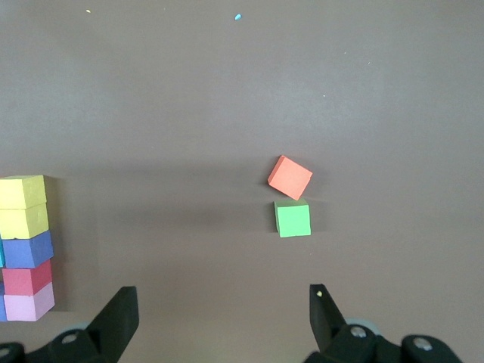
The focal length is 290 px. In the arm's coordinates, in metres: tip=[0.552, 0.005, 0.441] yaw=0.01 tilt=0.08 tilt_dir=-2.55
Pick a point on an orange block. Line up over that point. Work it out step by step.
Orange block: at (290, 178)
Spot straight below the gripper: (250, 177)
Error right in the picture ≈ 0.074 m
Error up in the picture ≈ 0.007 m
Picture right, in the arm's axes = (cos(yaw), sin(yaw)) = (cos(0.01), sin(0.01)) = (1.000, 0.010)
Picture up, in the arm's axes = (-sin(yaw), cos(yaw)) = (-0.010, 1.000)
Move = error right × picture right + error up × picture up = 0.074 × (1.000, 0.010) + 0.007 × (-0.010, 1.000) = (0.074, 0.008) m
Target = tip + move = (0.552, 0.005) + (0.074, 0.008) = (0.626, 0.013) m
Distance to move = √(0.074² + 0.008²) = 0.074 m
Already lined up (within 0.02 m)? 0.074 ≥ 0.02, so no
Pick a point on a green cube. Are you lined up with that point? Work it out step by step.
Green cube: at (293, 219)
Spot straight below the gripper: (250, 177)
Error right in the picture ≈ 0.080 m
Error up in the picture ≈ -0.072 m
Picture right, in the arm's axes = (cos(yaw), sin(yaw)) = (cos(0.01), sin(0.01)) = (1.000, 0.010)
Picture up, in the arm's axes = (-sin(yaw), cos(yaw)) = (-0.010, 1.000)
Move = error right × picture right + error up × picture up = 0.080 × (1.000, 0.010) + (-0.072) × (-0.010, 1.000) = (0.081, -0.071) m
Target = tip + move = (0.552, 0.005) + (0.081, -0.071) = (0.633, -0.066) m
Distance to move = √(0.081² + (-0.071)²) = 0.108 m
Lined up (within 0.02 m)? 0.108 ≥ 0.02, so no
